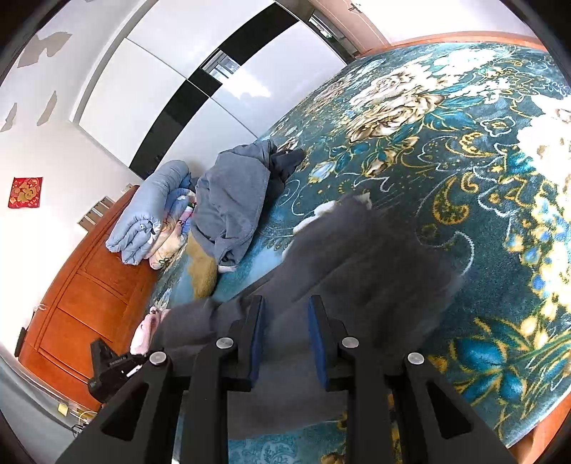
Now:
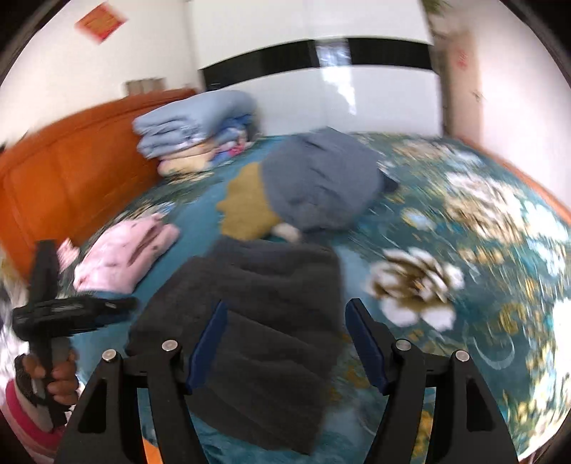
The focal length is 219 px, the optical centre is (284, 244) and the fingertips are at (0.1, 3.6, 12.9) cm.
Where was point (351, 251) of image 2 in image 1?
[268, 249]
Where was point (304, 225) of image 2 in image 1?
[218, 257]
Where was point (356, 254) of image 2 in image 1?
[272, 249]
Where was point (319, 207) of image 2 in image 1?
[223, 235]
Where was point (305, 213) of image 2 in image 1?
[215, 247]
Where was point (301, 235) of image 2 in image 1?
[225, 263]
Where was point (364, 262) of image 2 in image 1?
[278, 253]
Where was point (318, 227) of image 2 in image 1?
[226, 252]
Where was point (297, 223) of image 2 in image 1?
[214, 259]
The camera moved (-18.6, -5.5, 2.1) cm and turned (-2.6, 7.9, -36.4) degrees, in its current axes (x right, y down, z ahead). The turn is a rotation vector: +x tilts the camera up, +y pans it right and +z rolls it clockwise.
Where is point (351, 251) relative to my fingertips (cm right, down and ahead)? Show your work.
In image 1: (268, 249)
Lens distortion: small
With the camera's turn undone = (268, 249) rotated by (2.6, -7.9, 36.4) degrees = (242, 220)
Parallax in x = 242 − 351 = -109 px
Pixels from centre = 242 − 284 = -42 px
Depth = (focal length × move right − pixels from centre × move ahead) / parallax = (219 × (-18.6) − (-42) × 2.1) / (-109) = (-4073.4 − (-88.2)) / (-109) = -3985.2 / (-109) = 36.6 cm
Right of the camera ≈ 11.5 cm
Down from the camera ≈ 1.2 cm
Offset = (right, down, depth) − fingertips = (11.5, 1.2, 36.6) − (0.1, 3.6, 12.9) = (11.4, -2.4, 23.7) cm
Between the fingers? no
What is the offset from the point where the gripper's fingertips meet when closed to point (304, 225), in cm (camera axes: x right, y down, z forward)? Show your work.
In image 1: (218, 257)
Lens distortion: small
With the camera's turn undone = (218, 257) rotated by (2.6, -7.9, 36.4) degrees = (194, 194)
Parallax in x = 194 − 304 = -110 px
Pixels from centre = 194 − 284 = -90 px
Depth = (focal length × move right − pixels from centre × move ahead) / parallax = (219 × (-18.6) − (-90) × 2.1) / (-110) = (-4073.4 − (-189)) / (-110) = -3884.4 / (-110) = 35.3 cm
Right of the camera ≈ 3.3 cm
Down from the camera ≈ -3.2 cm
Offset = (right, down, depth) − fingertips = (3.3, -3.2, 35.3) − (0.1, 3.6, 12.9) = (3.2, -6.8, 22.4) cm
Between the fingers? no
